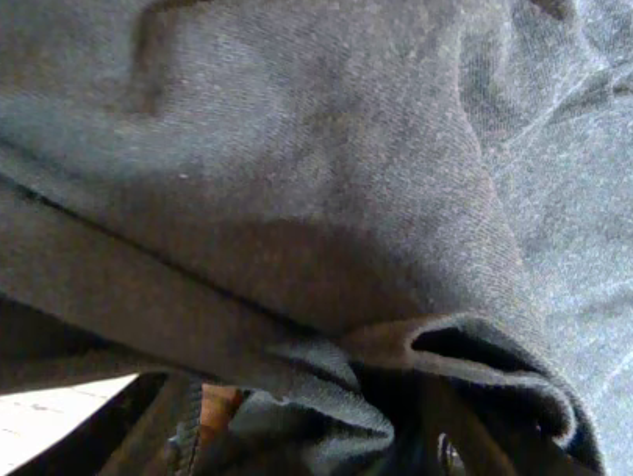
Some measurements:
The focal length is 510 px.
To aim the arm at the fabric near (299, 157), jog it 0 centimetres to the left and 4 centimetres up.
Looking down the gripper's axis, the fingertips are behind the fabric near (299, 157) by 2 centimetres.
